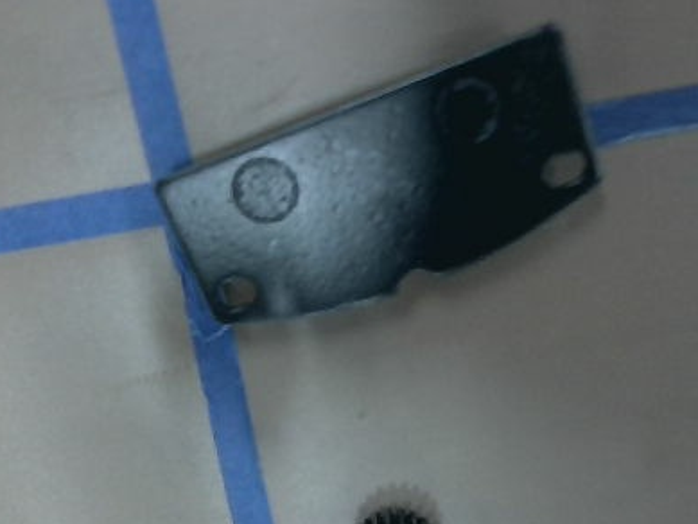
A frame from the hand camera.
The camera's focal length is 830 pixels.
The spot at (289,340) — depth?
[a] 33.2 cm [b] 11.6 cm [c] 19.6 cm
[c]
Please tell me the depth of the spot at (216,9) as seen from the camera.
[a] 37.4 cm [b] 17.9 cm [c] 77.9 cm [d] 162.4 cm
[b]
Find the distance between the spot at (148,13) and the camera.
[a] 27.3 cm [b] 18.0 cm [c] 11.9 cm [d] 41.4 cm
[b]
How far does the spot at (478,115) lie from the point of view of this shot?
[a] 17.4 cm [b] 9.3 cm
[a]
Distance of the spot at (167,402) from the lens?
[a] 45.5 cm [b] 30.2 cm [c] 68.7 cm [d] 20.0 cm
[d]
Give me the depth of the spot at (191,255).
[a] 10.0 cm [b] 33.8 cm [c] 62.1 cm [d] 18.4 cm
[d]
From the camera, how far is the spot at (331,31)?
[a] 8.8 cm [b] 18.0 cm [c] 4.3 cm
[b]
